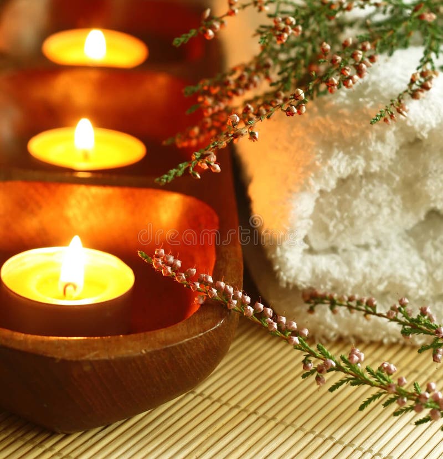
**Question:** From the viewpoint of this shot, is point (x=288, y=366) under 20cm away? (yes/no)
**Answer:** no

